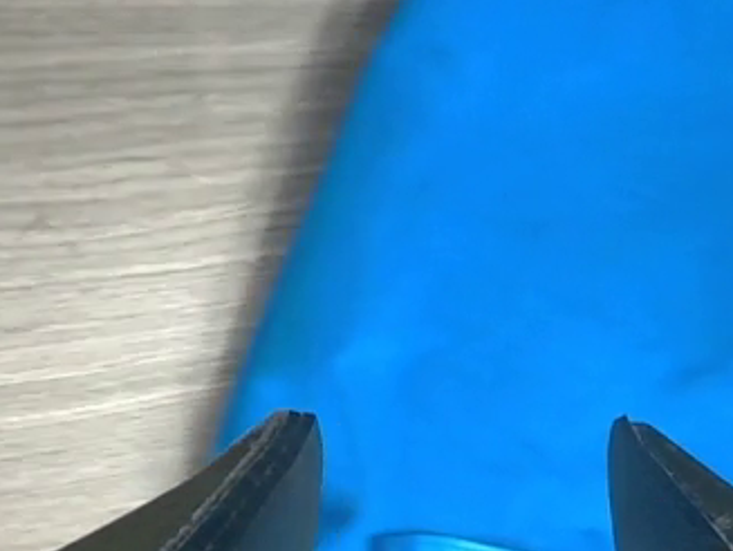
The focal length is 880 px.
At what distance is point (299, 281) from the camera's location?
234mm

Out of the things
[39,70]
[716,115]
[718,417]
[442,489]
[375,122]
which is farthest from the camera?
[718,417]

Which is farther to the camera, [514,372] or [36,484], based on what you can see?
[514,372]

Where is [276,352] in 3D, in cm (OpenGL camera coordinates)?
(-2.3, -2.1, -24.1)

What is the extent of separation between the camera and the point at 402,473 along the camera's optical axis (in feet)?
0.88

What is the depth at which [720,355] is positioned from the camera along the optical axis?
0.28 metres

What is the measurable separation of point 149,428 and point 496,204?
0.11m

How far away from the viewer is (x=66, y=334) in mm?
223

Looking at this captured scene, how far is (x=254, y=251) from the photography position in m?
0.23

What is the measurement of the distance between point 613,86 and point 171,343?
134 millimetres

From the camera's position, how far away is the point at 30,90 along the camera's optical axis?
0.20 m

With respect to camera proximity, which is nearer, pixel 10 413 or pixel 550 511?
pixel 10 413

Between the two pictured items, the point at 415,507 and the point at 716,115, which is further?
the point at 415,507

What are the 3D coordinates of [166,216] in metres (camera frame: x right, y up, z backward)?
(-0.047, 0.014, -0.218)

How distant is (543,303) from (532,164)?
0.04 m

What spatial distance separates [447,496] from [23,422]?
0.12 meters

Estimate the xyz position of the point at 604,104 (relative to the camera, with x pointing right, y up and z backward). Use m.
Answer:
(0.064, 0.046, -0.233)

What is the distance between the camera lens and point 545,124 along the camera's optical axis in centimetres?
23.1

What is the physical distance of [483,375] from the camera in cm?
26.1

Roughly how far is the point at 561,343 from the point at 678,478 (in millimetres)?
161

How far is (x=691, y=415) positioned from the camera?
0.962 ft

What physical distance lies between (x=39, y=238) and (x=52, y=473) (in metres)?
0.07

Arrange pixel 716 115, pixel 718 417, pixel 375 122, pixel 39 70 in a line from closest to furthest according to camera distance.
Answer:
pixel 39 70
pixel 375 122
pixel 716 115
pixel 718 417
